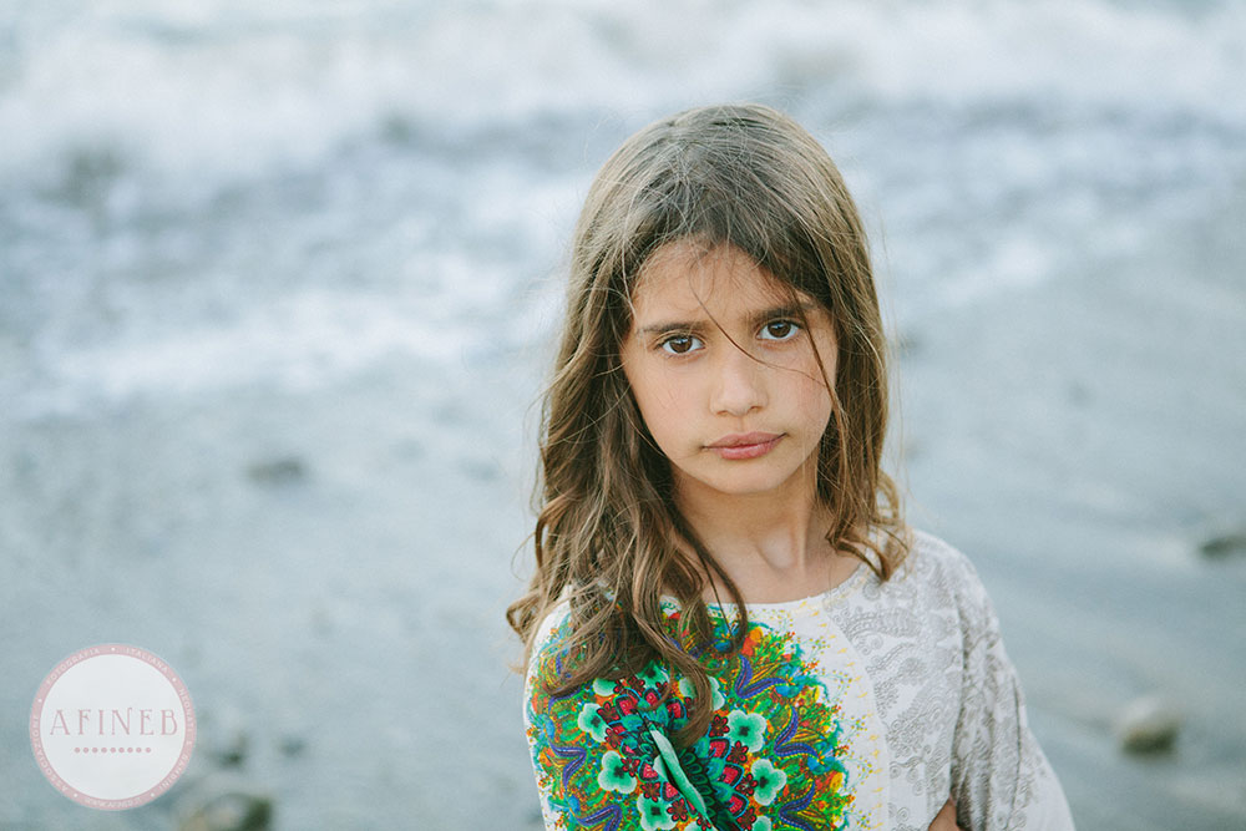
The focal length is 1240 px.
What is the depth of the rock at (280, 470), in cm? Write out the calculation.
Opposite edges: (247, 476), (307, 467)
Physical size ≈ 17.2 cm
Size in pixels = √((307 − 247)² + (476 − 467)²) = 61 px
Distance from the camera = focal length × physical size ÷ size in pixels = 1240 × 17.2 ÷ 61 = 349.6 cm
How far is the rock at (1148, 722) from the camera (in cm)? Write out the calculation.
Opposite edges: (1115, 726), (1181, 726)
Physical size ≈ 13.4 cm
Size in pixels = 1181 − 1115 = 66 px
Distance from the camera = focal length × physical size ÷ size in pixels = 1240 × 13.4 ÷ 66 = 251.8 cm
